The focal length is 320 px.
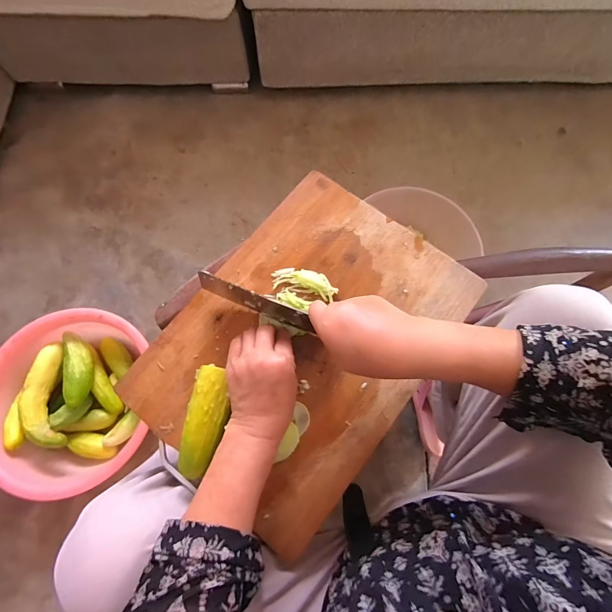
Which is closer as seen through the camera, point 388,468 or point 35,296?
point 388,468

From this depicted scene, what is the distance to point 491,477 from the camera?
361mm

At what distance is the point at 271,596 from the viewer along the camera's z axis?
31.9 centimetres

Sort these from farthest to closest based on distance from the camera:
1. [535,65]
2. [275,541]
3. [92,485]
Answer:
[535,65] > [92,485] > [275,541]

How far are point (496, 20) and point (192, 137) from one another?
0.851 m

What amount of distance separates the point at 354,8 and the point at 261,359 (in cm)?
88.7

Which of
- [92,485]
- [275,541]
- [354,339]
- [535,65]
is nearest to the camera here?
[354,339]

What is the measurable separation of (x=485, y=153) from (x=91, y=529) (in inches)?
47.47

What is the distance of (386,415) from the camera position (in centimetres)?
37.1

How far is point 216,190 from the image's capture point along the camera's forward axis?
92.9 centimetres

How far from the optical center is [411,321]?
0.932 ft

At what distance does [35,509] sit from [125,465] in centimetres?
27.3

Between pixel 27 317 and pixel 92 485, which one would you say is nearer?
pixel 92 485

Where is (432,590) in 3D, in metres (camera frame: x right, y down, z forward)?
(0.087, 0.195, 0.220)

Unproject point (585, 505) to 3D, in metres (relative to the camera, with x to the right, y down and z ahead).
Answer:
(0.275, 0.196, 0.314)

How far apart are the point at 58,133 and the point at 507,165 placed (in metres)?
1.369

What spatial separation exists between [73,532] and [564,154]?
1341mm

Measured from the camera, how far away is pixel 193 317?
413mm

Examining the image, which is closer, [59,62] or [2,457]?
[2,457]

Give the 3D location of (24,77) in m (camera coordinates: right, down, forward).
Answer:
(-0.853, -0.691, 0.969)

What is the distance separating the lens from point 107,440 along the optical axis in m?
0.687

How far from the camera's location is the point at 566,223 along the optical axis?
35.69 inches

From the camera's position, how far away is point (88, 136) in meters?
0.979
